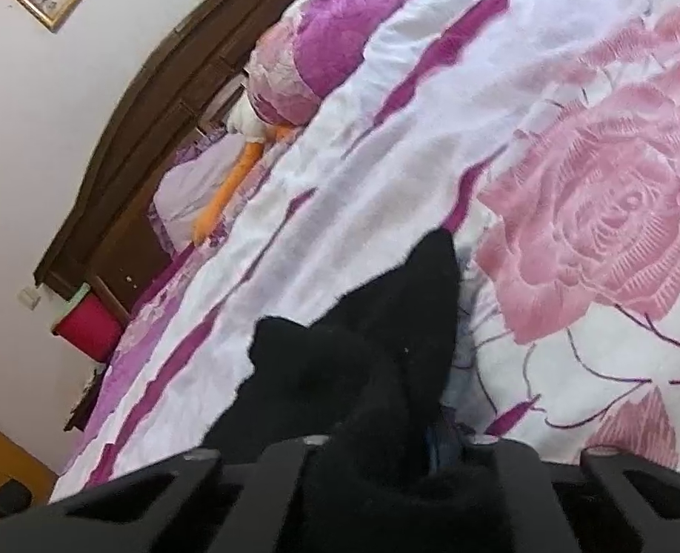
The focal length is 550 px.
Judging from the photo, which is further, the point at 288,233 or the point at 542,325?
the point at 288,233

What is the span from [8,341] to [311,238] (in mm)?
2430

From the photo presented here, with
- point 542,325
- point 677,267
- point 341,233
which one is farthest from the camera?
point 341,233

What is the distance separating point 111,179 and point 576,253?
2.108 metres

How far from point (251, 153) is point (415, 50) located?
3.068 ft

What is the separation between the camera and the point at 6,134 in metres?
1.943

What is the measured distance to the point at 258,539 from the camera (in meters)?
0.064

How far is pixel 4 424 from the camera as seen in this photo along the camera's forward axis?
7.756ft

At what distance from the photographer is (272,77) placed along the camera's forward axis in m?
1.022

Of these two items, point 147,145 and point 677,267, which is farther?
point 147,145

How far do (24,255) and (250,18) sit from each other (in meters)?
1.353

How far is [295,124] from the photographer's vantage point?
1.179 metres

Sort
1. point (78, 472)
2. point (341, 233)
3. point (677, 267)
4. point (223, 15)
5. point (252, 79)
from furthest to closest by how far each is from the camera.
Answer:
point (223, 15), point (252, 79), point (78, 472), point (341, 233), point (677, 267)

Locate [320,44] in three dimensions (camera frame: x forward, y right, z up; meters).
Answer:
(0.919, -0.041, 0.410)

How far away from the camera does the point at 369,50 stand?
636mm

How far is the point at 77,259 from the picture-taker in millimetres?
2084

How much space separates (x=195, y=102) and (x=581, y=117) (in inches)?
77.00

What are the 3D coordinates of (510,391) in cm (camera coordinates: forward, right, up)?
(13.9, 4.5, -3.1)

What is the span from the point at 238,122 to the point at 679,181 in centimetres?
149.2

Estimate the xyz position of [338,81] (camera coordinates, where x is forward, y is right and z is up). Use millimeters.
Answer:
(944, -6, 346)

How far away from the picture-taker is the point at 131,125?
194.2cm

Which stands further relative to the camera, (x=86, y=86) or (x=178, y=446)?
(x=86, y=86)

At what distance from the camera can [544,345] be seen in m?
0.138
